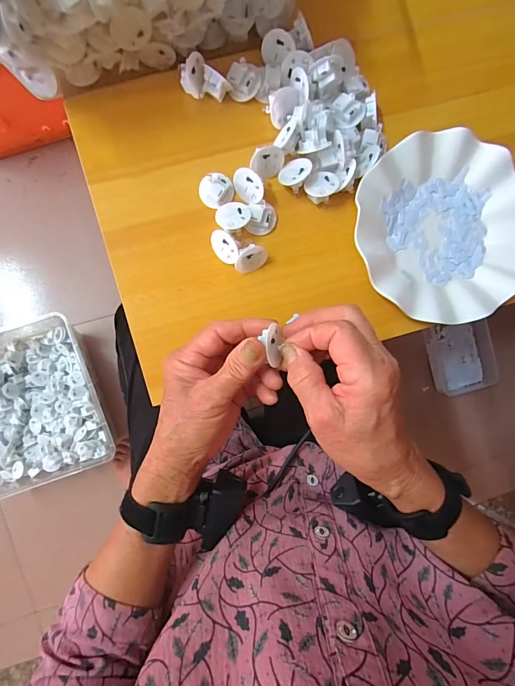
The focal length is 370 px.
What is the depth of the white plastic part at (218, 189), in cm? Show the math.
Edge pixels: (216, 172), (216, 209)
Actual size ≈ 3.6 cm
Size in the image = 209 - 172 = 37 px
Depth = focal length * actual size / size in the image = 370 * 3.6 / 37 = 36.0 cm
